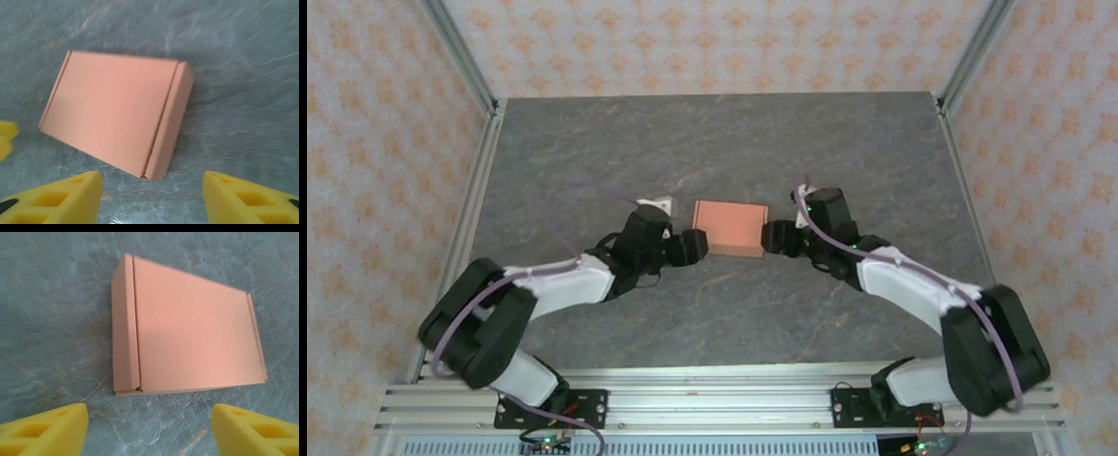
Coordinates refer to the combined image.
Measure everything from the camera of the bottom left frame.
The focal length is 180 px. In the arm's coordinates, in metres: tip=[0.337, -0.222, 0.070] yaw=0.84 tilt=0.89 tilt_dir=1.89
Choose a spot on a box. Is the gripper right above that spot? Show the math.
Box: pixel (187, 332)
Going straight down, the gripper lands at: (108, 408)
Gap right in the picture ~ 0.046 m
Gap up in the picture ~ 0.058 m
Picture right, in the arm's axes = (cos(yaw), sin(yaw)) = (cos(0.84), sin(0.84)) = (0.667, 0.745)
Picture up, in the arm's axes = (-sin(yaw), cos(yaw)) = (-0.745, 0.667)
Move = gap right * picture right + gap up * picture up = 0.046 * (0.667, 0.745) + 0.058 * (-0.745, 0.667) = (-0.013, 0.073) m
Goal = tip + move = (0.337, -0.222) + (-0.013, 0.073) = (0.324, -0.149) m
Length of the move = sqrt((-0.013)**2 + 0.073**2) = 0.074 m
Lined up (within 0.02 m)? 0.074 >= 0.02, so no
